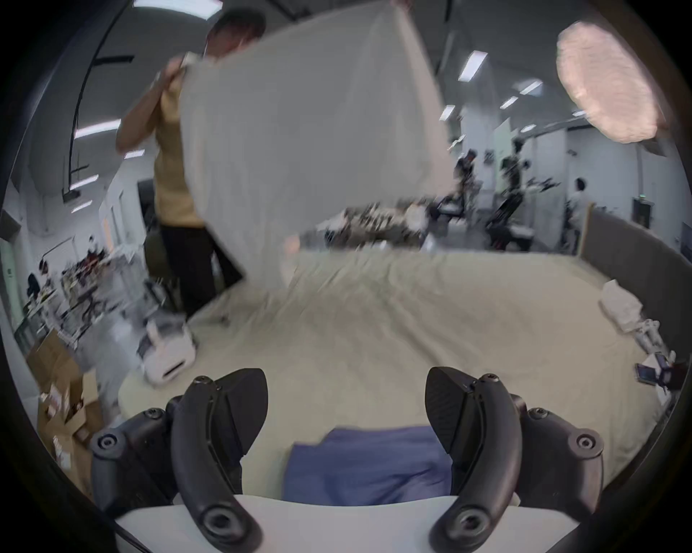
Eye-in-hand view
Is it the spot at (439, 215) or the spot at (392, 219) that's farther from the camera?
spot at (439, 215)
Is it the case that the spot at (359, 433) is closer to the camera than the spot at (411, 243)? Write 1 for yes and 0 for no.
1
Measure how much further back the spot at (356, 259) is relative to the spot at (277, 427). [cm] Number only.
69.3
please estimate depth for the spot at (487, 152)
[cm] Number only.
402.7
I'm wondering how far the spot at (439, 215) is from the spot at (356, 259). [cm] Number only.
341.9
